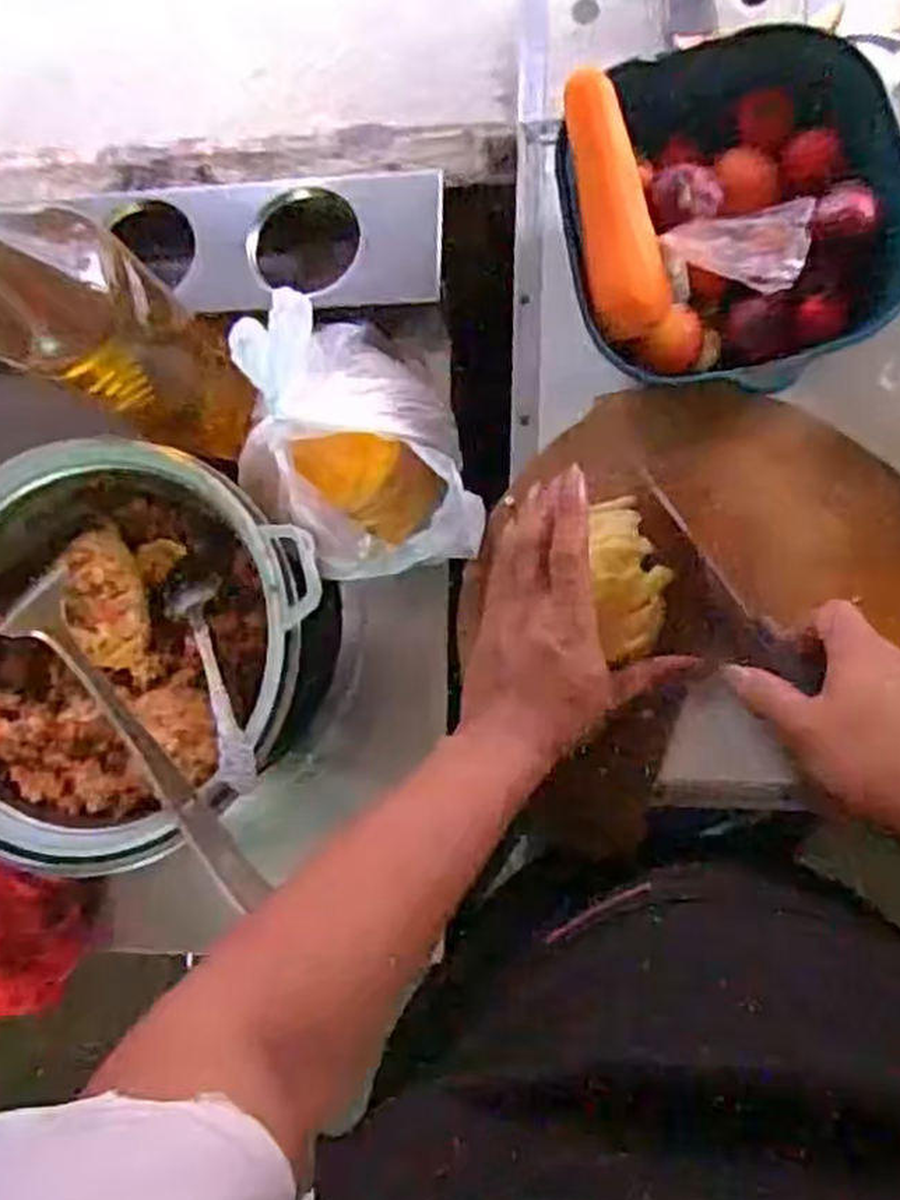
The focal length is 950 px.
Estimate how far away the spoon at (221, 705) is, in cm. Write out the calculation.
Opposite edges: (189, 584), (234, 793)
Real size across the view ≈ 14.0 cm
Size in the image = √((234 - 189)² + (793 - 584)²) = 214 px
Depth = focal length · real size / size in the image = 950 · 14.0 / 214 = 62.1 cm
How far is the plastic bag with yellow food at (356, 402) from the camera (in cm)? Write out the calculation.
Opposite edges: (232, 326), (471, 557)
Real size across the view ≈ 22.1 cm
Size in the image = √((471 - 232)² + (557 - 326)²) = 332 px
Depth = focal length · real size / size in the image = 950 · 22.1 / 332 = 63.2 cm
